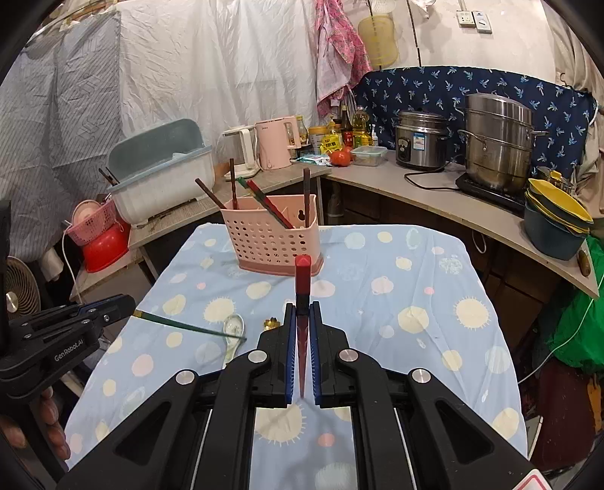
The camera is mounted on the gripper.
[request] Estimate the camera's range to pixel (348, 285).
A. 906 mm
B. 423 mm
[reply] B. 423 mm
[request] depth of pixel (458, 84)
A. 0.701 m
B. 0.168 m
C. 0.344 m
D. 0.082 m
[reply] A. 0.701 m
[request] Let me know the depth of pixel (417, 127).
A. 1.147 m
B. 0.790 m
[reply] B. 0.790 m
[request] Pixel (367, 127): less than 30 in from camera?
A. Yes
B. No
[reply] B. No
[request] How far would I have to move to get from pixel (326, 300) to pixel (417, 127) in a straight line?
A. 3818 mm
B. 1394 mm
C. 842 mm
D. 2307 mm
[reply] C. 842 mm
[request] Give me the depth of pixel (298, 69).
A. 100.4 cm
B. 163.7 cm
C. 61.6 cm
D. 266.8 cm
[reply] A. 100.4 cm
